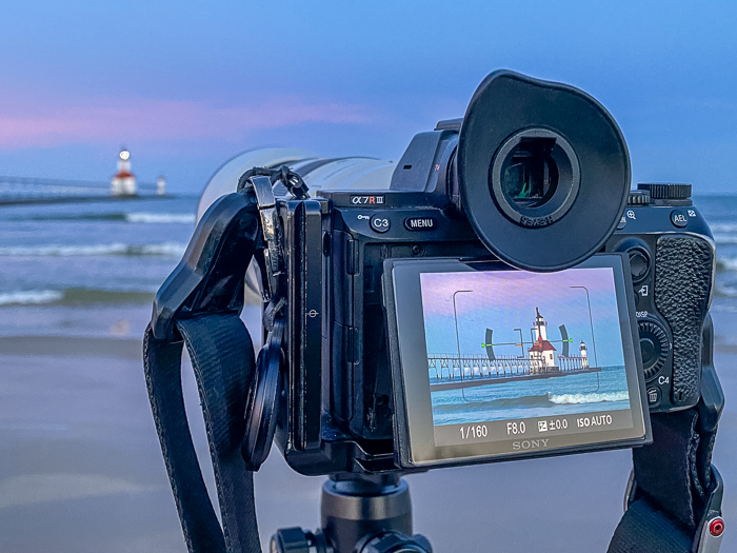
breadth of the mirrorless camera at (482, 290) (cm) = 13.4
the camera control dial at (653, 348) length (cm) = 1.9
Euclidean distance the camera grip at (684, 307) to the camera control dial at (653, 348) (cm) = 1.9
